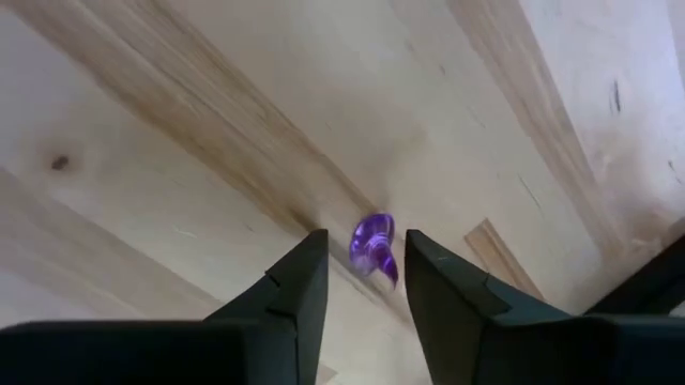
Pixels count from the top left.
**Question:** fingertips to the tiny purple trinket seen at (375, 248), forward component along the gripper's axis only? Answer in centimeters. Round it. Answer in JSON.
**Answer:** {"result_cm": 1}

